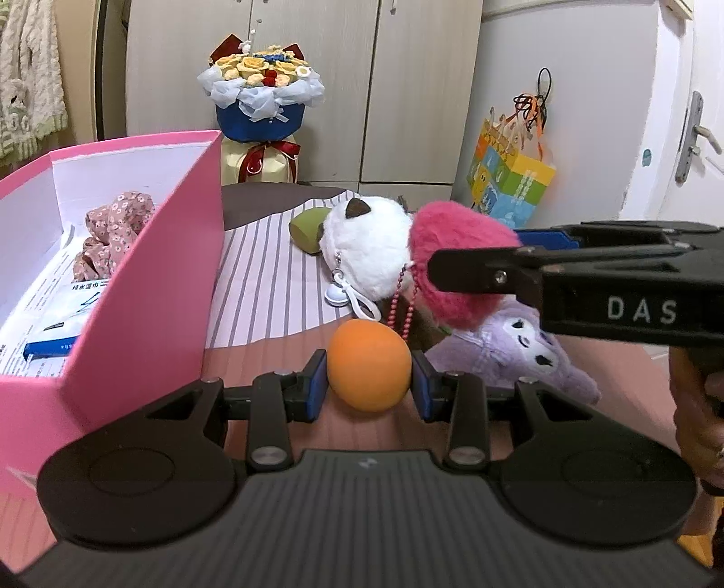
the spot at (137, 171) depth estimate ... 26 centimetres.
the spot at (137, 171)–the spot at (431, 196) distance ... 100 centimetres.
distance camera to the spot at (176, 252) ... 14 centimetres.
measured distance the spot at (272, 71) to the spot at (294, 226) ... 47 centimetres.
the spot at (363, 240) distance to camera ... 24 centimetres.
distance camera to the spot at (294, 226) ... 29 centimetres.
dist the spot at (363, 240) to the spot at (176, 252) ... 13 centimetres.
